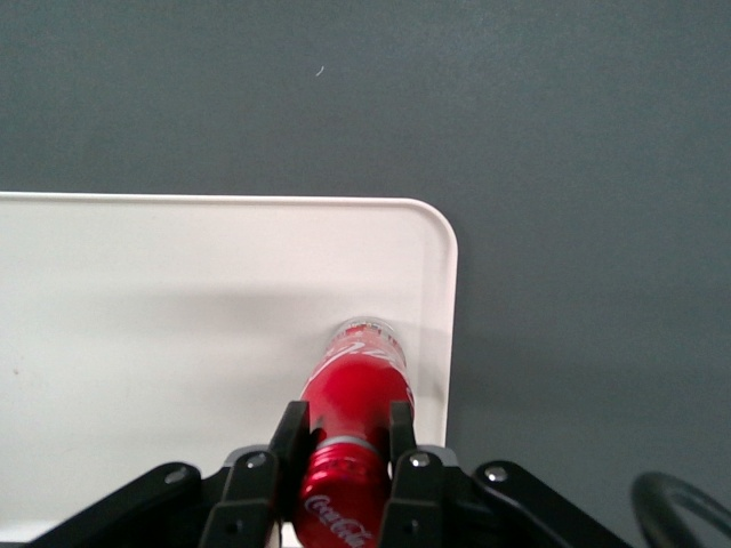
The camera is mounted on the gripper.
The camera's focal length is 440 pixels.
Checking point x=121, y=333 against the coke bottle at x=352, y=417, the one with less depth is the coke bottle at x=352, y=417.
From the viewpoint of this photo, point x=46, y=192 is 28 centimeters away.
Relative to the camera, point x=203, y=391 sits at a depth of 31 centimeters.
